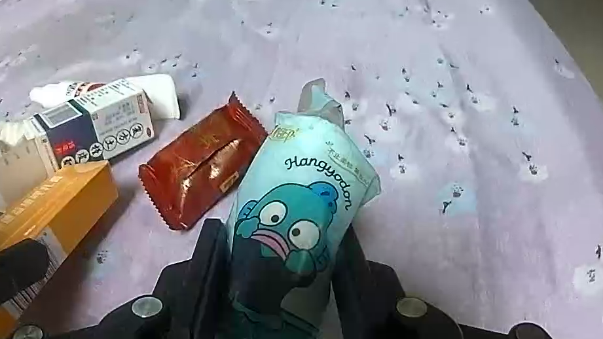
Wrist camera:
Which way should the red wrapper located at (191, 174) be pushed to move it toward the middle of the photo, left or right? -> right
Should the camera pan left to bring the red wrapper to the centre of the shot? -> yes
